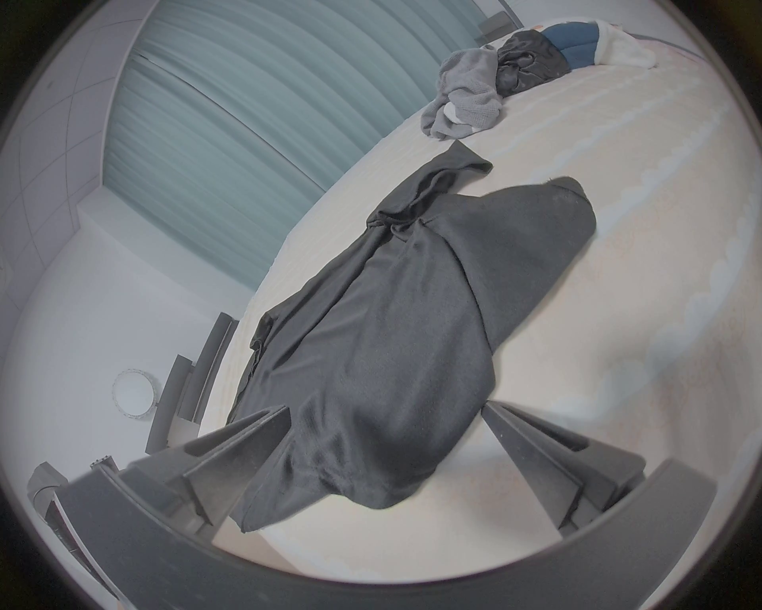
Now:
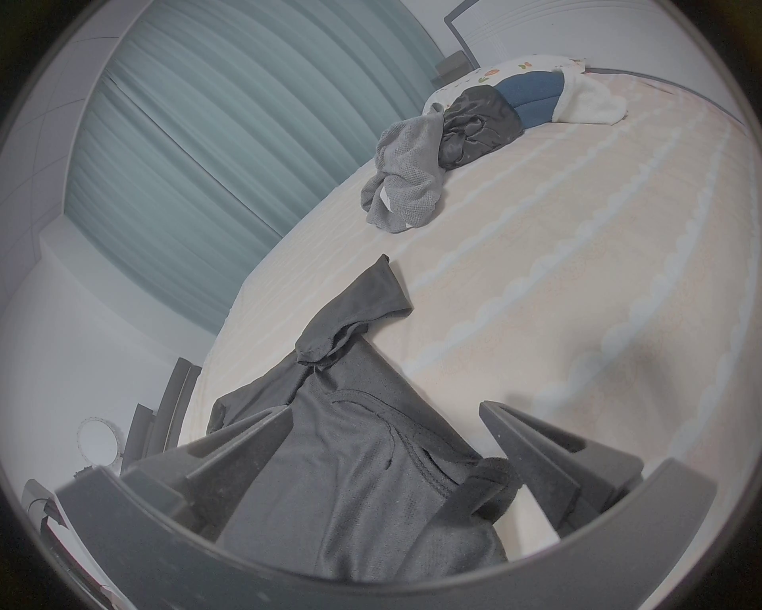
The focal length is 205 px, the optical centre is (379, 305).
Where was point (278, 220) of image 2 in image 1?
[323, 177]
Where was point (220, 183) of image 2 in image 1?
[264, 141]
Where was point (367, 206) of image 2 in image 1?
[428, 129]
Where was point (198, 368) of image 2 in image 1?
[237, 322]
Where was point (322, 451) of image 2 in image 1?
[399, 297]
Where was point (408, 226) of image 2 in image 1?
[474, 131]
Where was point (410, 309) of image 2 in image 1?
[490, 165]
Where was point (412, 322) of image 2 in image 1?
[493, 176]
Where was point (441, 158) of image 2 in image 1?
[498, 85]
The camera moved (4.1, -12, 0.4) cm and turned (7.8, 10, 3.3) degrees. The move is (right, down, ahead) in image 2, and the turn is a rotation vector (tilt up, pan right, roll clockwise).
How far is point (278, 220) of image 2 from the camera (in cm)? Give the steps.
Same point in image 1: (323, 177)
Lens distortion: too large to triangulate
Estimated depth ≈ 139.1 cm
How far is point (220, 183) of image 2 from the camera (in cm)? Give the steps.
Same point in image 1: (264, 141)
Lens distortion: too large to triangulate
Estimated depth ≈ 110.0 cm
